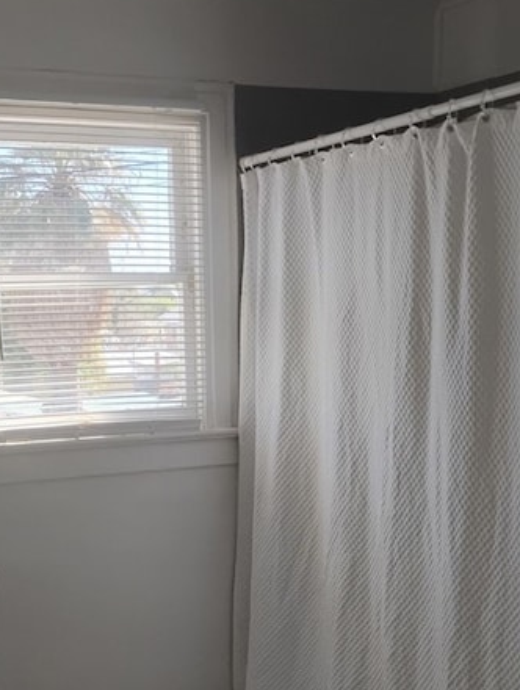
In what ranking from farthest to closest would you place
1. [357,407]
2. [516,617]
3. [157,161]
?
1. [157,161]
2. [357,407]
3. [516,617]

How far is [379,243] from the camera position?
266cm

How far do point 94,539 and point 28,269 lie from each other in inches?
32.5

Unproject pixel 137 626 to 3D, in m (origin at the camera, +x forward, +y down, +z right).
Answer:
(3.25, 0.87, -0.38)

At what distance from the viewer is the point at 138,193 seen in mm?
3257

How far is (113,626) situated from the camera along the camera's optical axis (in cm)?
321

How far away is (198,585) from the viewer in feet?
11.0

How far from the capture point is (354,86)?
355cm

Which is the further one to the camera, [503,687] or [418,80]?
[418,80]

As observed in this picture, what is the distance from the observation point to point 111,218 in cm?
321

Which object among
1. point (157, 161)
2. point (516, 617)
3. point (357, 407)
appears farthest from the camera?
point (157, 161)

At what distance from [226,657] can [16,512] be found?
0.87 meters

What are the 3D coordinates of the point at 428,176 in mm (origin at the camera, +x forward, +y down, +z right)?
(2496, -377, 376)

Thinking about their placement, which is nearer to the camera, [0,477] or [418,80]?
[0,477]

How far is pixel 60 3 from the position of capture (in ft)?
10.2

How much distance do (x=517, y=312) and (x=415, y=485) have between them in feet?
1.72

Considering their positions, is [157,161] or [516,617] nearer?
[516,617]

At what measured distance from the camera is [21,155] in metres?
3.08

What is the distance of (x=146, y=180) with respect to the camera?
327 centimetres

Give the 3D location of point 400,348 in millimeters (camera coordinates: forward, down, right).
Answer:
(2568, 10, 328)

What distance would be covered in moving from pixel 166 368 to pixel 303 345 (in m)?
0.50

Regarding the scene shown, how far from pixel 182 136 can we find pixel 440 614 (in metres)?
1.66

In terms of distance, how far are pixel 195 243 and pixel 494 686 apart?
1.64m
